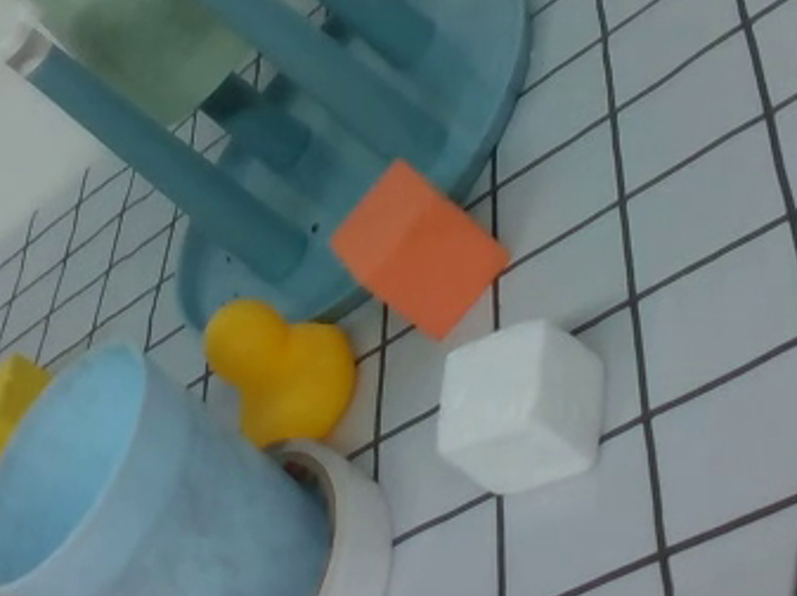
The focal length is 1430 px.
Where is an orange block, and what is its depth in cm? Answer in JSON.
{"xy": [407, 240], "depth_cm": 38.5}
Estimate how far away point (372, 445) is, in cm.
39.4
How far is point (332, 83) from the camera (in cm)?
43.1
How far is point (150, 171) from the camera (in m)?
0.449
